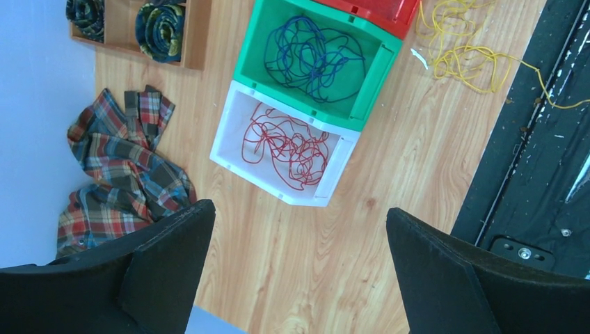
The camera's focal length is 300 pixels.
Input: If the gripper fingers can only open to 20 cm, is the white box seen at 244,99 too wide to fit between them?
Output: no
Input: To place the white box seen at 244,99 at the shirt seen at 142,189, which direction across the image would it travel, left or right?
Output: left
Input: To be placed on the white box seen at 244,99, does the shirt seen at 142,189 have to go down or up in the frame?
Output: up
